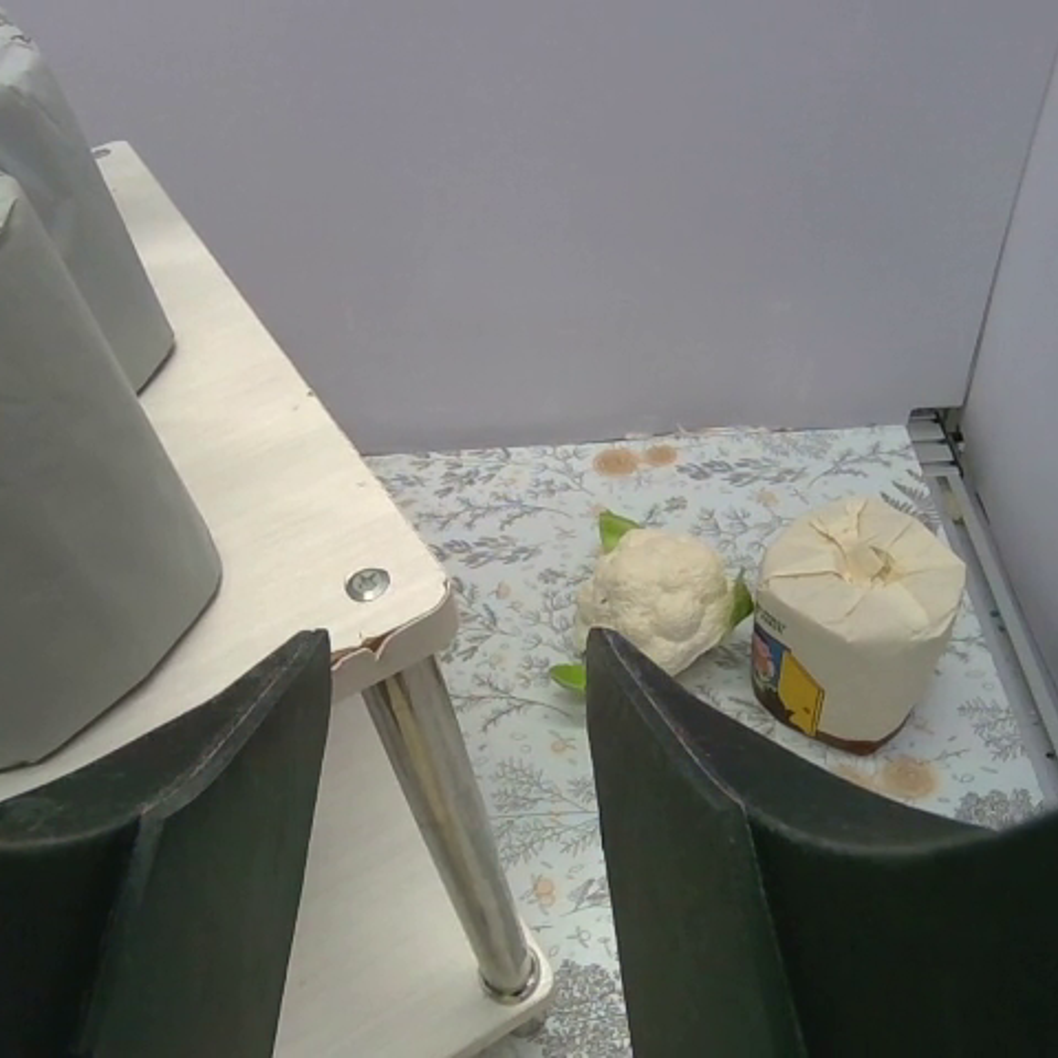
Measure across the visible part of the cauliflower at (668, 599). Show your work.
Physical size ≈ 10.0 cm
Edges: (593, 571), (735, 625)
Size in pixels = √((735 - 593)² + (625 - 571)²) = 152 px
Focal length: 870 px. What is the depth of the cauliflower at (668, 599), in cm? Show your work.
Distance from the camera = focal length · physical size / size in pixels = 870 · 10.0 / 152 = 57.2 cm
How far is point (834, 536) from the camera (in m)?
0.521
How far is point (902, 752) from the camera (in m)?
0.537
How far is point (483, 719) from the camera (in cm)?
61.0
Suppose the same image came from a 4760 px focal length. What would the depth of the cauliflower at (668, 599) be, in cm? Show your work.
Distance from the camera = focal length · physical size / size in pixels = 4760 · 10.0 / 152 = 313.2 cm
